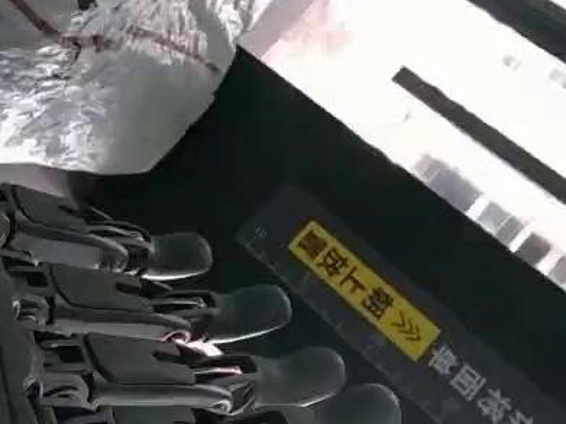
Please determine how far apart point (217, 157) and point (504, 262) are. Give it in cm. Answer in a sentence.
They're about 18.2 cm apart.
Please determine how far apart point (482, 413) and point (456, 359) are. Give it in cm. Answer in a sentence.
They're about 3.0 cm apart.
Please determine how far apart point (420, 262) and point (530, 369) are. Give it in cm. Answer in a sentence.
They're about 8.0 cm apart.
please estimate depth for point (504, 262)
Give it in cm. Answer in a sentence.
It's roughly 36.1 cm from the lens.
